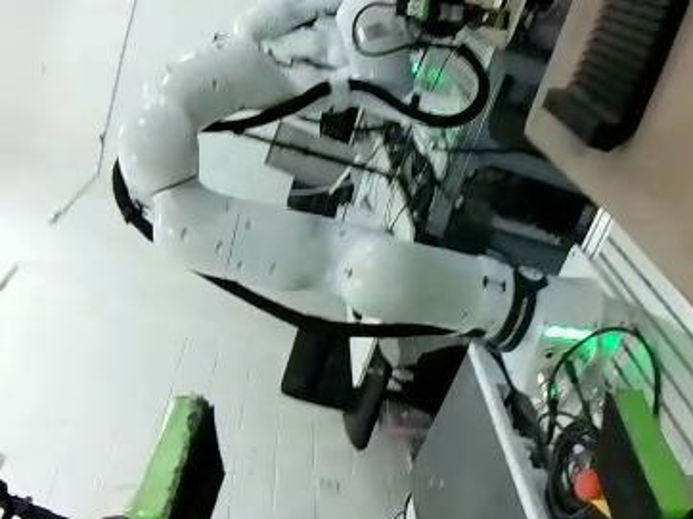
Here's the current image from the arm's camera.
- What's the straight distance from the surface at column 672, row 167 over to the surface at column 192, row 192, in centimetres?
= 58.5
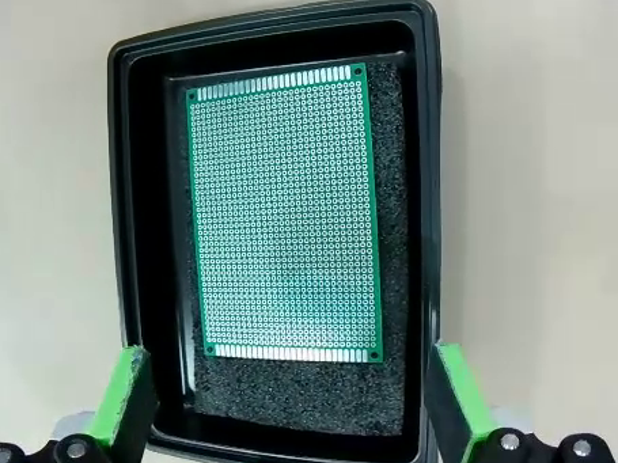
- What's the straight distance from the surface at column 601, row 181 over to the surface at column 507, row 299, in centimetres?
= 6.3
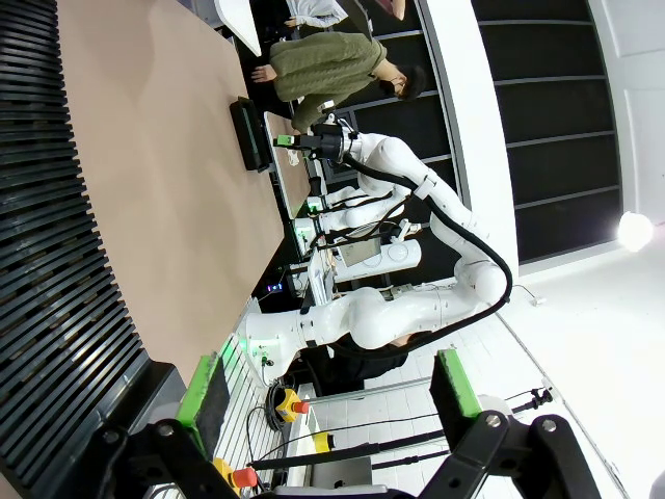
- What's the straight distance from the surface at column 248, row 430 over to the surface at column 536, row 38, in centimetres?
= 551.8
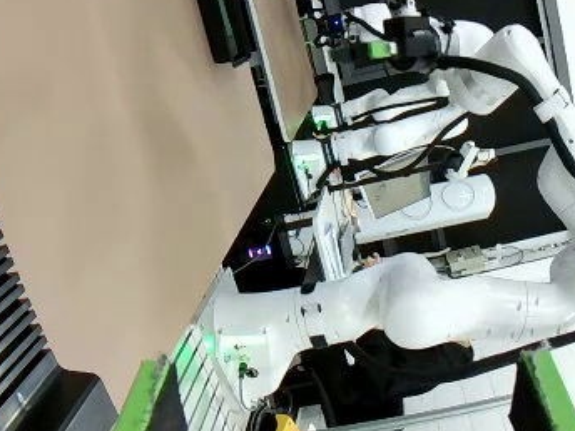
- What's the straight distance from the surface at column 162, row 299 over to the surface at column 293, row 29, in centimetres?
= 226.8
